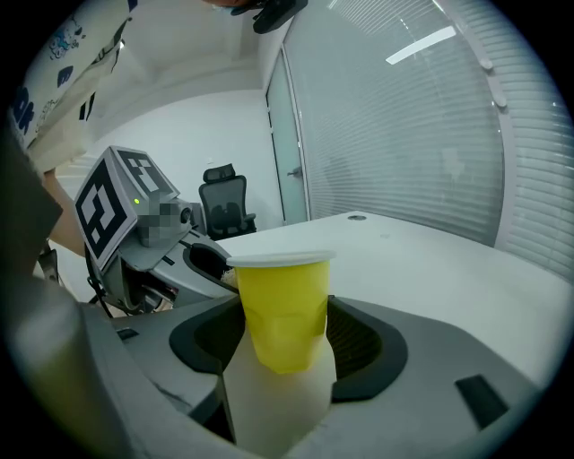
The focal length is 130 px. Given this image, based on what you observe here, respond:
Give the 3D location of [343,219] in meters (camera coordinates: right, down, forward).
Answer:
(0.201, -0.032, 0.466)

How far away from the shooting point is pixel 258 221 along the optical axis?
76.53 inches

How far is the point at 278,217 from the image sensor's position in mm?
2002

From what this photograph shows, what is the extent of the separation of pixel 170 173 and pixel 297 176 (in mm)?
1725

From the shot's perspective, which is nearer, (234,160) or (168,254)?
(168,254)

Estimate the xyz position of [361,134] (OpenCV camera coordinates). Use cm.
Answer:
(31.5, -40.3, 46.7)

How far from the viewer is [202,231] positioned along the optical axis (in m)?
1.552

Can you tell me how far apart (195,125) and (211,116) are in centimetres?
24.4

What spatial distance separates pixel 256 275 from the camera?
0.227ft

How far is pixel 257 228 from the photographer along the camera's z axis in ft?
6.443

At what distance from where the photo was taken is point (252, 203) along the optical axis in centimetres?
185.9

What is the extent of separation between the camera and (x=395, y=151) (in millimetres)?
364

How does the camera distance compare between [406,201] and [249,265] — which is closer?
[249,265]

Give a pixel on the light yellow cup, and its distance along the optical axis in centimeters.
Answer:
(280, 301), 6.5 centimeters

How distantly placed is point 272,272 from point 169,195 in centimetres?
12.6

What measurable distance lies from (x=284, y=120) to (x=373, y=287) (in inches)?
60.42

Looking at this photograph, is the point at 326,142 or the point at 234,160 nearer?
the point at 326,142

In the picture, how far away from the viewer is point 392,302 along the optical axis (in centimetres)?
12.4
